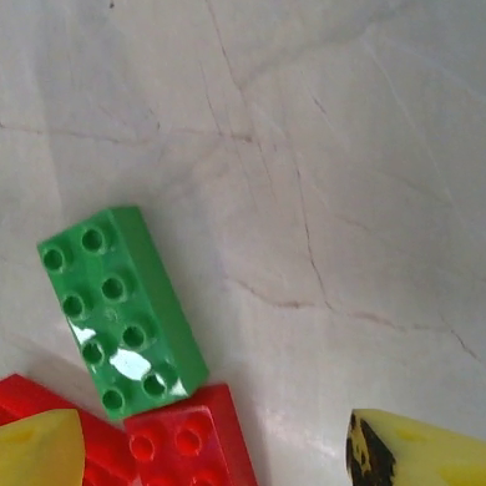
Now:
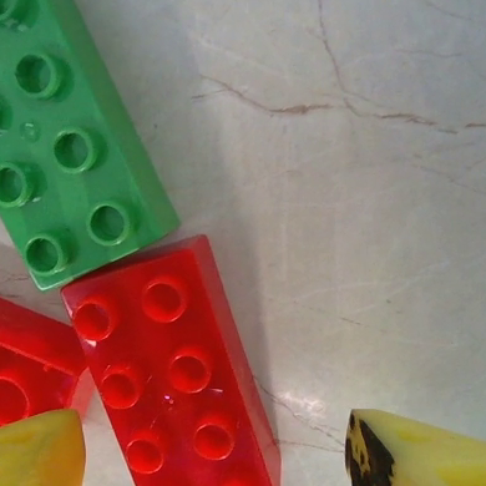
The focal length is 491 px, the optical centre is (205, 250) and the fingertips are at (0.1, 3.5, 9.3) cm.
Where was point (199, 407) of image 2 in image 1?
out of view
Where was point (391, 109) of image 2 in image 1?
[359, 310]
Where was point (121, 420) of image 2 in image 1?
out of view
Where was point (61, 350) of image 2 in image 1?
[121, 461]
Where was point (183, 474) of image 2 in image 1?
out of view
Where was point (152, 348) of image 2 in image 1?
[180, 471]
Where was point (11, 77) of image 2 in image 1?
[99, 288]
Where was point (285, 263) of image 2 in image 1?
[283, 410]
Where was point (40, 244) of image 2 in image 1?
[111, 394]
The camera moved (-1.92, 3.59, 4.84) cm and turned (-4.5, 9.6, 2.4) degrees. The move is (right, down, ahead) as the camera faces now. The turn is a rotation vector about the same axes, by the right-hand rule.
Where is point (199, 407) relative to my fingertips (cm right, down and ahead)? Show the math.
In image 1: out of view, so can't triangulate
Depth by eye ≈ 10.5 cm
Right of the camera = (x − centre x) × depth / focal length = (199 − 205) × 10.5 / 491 = -0.1 cm
Down from the camera = (y − centre y) × depth / focal length = (407 − 250) × 10.5 / 491 = 3.4 cm
Offset = (right, down, depth) − fingertips = (-0.1, 3.4, 10.5) − (0.1, 3.5, 9.3) = (-0.2, -0.1, 1.2) cm
Between the fingers? maybe
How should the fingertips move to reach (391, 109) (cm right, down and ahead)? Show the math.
In image 1: (359, 310)
Lens distortion: small
Corrected for the turn = (359, 310) rotated by (4.5, -9.6, -2.4) degrees = (273, 265)
Disparity in y = 265 − 109 = 156 px
Pixels from centre = 265 − 250 = 15 px
Depth = (focal length × move down − pixels from centre × move ahead) / disparity = (491 × 3.59 − 15 × 4.84) / 156 = (1762.69 − 72.6) / 156 = 1690.09 / 156 = 10.8 cm
Right of the camera = (x − centre x) × depth / focal length = (391 − 205) × 10.8 / 491 = 4.1 cm
Down from the camera = (y − centre y) × depth / focal length = (109 − 250) × 10.8 / 491 = -3.1 cm
Offset = (right, down, depth) − fingertips = (4.1, -3.1, 10.8) − (0.1, 3.5, 9.3) = (4.0, -6.6, 1.5) cm
Between the fingers? no
